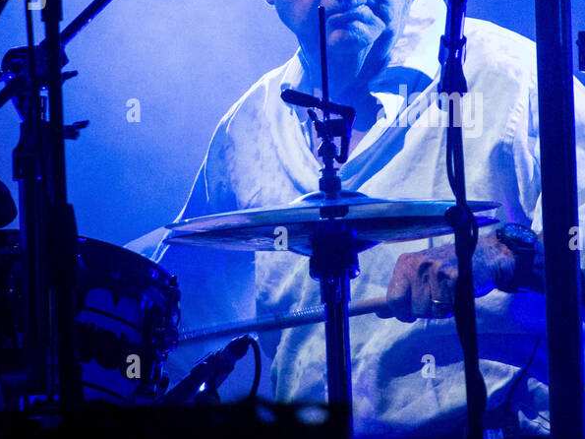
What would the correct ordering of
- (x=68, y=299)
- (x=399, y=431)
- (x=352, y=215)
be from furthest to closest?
(x=399, y=431)
(x=352, y=215)
(x=68, y=299)

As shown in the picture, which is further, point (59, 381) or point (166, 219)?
point (166, 219)

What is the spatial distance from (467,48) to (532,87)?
0.26 metres

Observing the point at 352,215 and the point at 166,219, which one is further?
the point at 166,219

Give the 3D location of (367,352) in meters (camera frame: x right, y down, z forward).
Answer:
(0.22, 0.38, 6.57)

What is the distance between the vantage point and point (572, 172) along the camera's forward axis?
5.26m

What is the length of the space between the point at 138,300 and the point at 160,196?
1320mm

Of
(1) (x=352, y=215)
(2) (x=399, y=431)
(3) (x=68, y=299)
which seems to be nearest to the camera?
(3) (x=68, y=299)

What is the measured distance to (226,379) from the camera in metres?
6.38

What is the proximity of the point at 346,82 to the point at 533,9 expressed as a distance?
585mm

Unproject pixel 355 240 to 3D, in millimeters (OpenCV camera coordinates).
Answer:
(143, 48, 5176)

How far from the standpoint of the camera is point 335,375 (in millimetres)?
5297

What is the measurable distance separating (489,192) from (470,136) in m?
0.20

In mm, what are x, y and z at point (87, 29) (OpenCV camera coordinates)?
(-626, -581, 6982)

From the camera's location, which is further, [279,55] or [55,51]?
[279,55]

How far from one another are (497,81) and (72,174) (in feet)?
4.33

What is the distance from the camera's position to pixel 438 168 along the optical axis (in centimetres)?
650

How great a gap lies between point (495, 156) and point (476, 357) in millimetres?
2216

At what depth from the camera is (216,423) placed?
447 cm

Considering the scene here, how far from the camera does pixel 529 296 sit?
642 centimetres

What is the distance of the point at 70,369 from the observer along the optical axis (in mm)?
3968

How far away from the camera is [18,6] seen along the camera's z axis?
7044 mm

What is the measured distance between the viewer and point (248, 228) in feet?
16.2
